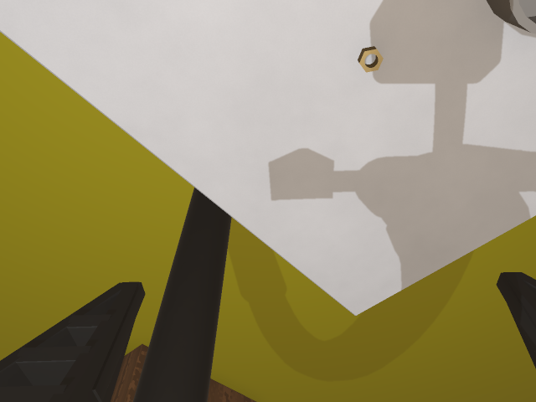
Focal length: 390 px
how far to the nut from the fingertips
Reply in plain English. Around 18.4cm, I'd say.
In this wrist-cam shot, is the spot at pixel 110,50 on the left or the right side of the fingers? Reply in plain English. Left, I think.
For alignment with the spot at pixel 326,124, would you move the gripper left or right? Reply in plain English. Easy: right.
